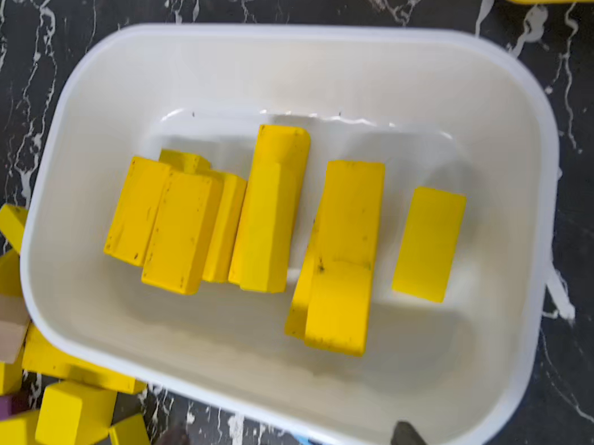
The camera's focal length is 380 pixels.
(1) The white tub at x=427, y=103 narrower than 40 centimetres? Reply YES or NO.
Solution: YES
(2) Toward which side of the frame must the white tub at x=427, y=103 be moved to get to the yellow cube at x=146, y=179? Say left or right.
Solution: left
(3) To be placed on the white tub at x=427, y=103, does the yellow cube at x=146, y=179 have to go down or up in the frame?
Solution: up
